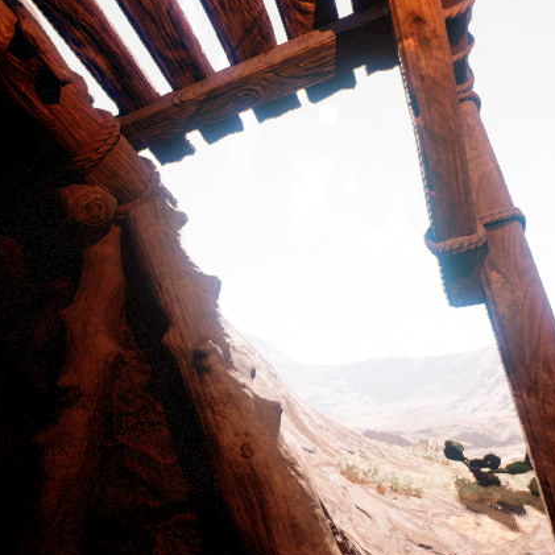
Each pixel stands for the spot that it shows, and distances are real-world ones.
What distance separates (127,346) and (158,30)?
2.11 m

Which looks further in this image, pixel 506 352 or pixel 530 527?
pixel 530 527

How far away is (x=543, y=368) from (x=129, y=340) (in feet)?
7.98

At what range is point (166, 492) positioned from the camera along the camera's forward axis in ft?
7.65

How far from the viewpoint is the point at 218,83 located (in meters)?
2.82

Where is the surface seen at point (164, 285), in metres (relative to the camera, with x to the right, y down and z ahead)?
(-0.74, 0.05, 2.63)

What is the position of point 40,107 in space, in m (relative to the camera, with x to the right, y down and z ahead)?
(-1.44, -1.03, 2.38)

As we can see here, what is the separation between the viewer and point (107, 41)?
2.58 m

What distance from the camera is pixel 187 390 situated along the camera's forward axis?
2293 millimetres

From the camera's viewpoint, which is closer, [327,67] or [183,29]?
[183,29]

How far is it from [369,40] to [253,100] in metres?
0.81

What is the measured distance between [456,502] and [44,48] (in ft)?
16.0

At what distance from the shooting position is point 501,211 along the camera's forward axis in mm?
2371

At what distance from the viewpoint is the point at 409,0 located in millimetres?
1949

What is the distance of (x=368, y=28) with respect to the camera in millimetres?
2594

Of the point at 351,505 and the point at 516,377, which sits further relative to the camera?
the point at 351,505

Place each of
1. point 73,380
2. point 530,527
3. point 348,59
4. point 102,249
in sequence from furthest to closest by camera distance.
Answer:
point 530,527
point 102,249
point 348,59
point 73,380

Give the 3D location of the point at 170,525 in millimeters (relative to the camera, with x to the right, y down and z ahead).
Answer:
(-594, 1355, 2247)

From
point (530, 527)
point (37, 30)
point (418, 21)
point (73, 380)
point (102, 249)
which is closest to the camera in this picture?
point (418, 21)

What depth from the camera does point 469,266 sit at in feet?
7.67

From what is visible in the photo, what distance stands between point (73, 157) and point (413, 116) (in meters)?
2.10

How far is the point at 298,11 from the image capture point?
260 cm

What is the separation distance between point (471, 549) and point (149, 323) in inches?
115
